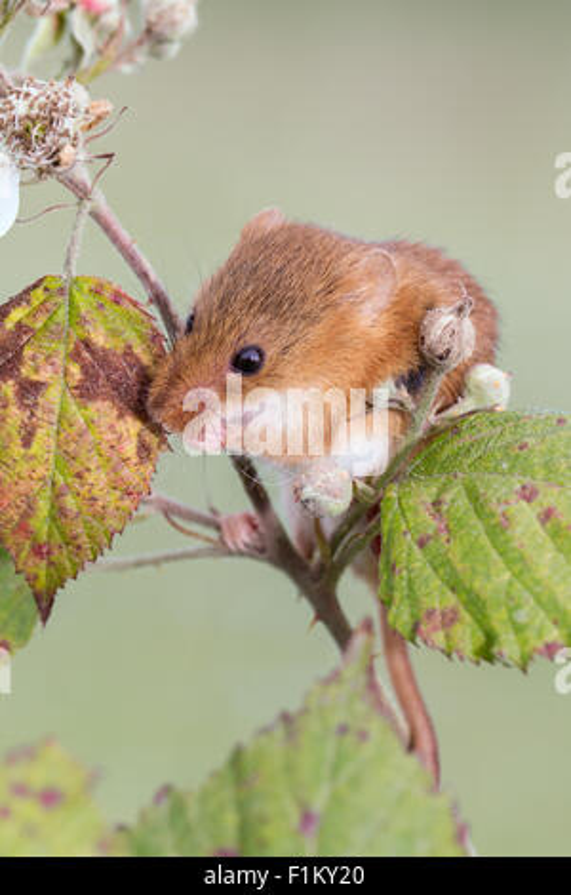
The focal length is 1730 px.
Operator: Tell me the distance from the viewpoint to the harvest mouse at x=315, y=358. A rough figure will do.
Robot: 232 mm
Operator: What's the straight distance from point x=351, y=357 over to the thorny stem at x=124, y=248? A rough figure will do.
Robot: 61 mm
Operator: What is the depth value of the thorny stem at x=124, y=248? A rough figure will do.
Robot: 179 mm
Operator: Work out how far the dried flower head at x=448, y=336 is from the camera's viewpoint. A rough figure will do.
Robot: 175 mm
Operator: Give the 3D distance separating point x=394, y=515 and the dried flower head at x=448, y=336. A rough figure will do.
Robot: 19 mm
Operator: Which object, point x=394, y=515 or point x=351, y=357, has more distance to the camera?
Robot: point x=351, y=357
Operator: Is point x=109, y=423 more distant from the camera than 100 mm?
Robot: yep
